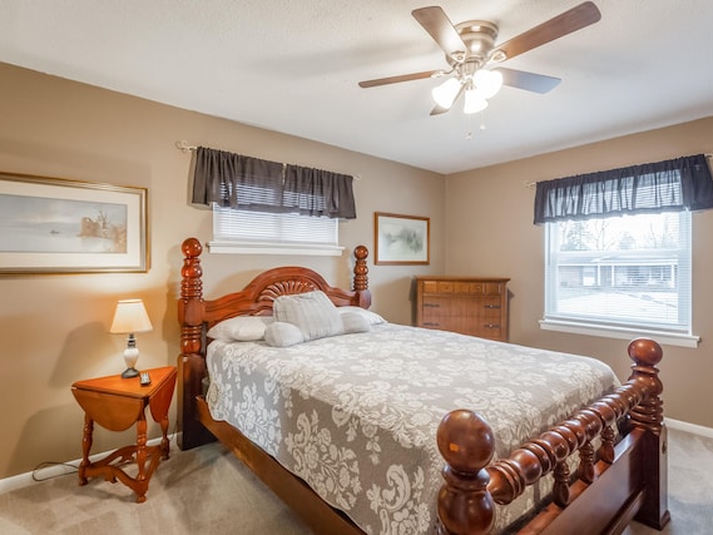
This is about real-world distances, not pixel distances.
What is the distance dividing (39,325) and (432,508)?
2427 mm

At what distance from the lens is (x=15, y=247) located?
2160mm

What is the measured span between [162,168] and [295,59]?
1275 mm

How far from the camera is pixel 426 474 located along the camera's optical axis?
1.16 metres

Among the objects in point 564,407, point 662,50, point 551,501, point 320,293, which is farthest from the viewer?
point 320,293

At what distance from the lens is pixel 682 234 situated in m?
3.09

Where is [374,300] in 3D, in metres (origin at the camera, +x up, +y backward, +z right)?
(-0.34, -3.98, 0.18)

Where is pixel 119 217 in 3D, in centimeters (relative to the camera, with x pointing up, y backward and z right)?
(33, -251, -158)

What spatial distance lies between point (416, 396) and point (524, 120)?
248cm

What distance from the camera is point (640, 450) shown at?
1851 millimetres

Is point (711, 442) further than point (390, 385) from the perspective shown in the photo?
Yes

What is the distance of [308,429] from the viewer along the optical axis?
5.38 ft

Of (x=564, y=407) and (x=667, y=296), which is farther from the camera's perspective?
(x=667, y=296)

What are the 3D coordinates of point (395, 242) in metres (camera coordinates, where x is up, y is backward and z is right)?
(0.27, -4.18, 0.42)

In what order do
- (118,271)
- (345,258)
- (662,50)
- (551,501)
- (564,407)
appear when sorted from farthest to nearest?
(345,258) → (118,271) → (662,50) → (564,407) → (551,501)

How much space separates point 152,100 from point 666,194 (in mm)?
3967

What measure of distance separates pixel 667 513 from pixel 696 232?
6.98 ft

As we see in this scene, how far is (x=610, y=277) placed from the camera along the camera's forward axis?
11.4ft

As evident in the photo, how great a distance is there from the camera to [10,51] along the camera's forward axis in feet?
6.67

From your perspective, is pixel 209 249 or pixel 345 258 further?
pixel 345 258

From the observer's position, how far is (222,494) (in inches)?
84.2

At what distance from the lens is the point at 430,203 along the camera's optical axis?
180 inches

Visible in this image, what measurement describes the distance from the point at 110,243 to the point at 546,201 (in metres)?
3.74
